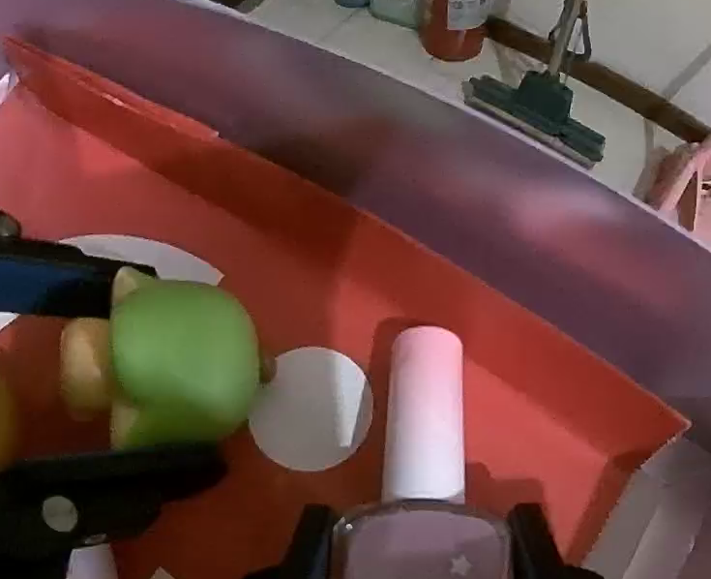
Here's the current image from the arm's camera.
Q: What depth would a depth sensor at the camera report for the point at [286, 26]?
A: 125.3 cm
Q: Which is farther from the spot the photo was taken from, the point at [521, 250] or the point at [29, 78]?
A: the point at [29, 78]
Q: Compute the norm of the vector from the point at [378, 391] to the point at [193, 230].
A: 7.3 cm
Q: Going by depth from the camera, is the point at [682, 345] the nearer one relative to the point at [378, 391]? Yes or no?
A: yes
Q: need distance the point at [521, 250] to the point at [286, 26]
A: 129.4 cm
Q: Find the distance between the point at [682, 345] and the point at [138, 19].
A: 14.9 cm
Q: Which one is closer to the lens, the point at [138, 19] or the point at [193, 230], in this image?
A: the point at [138, 19]
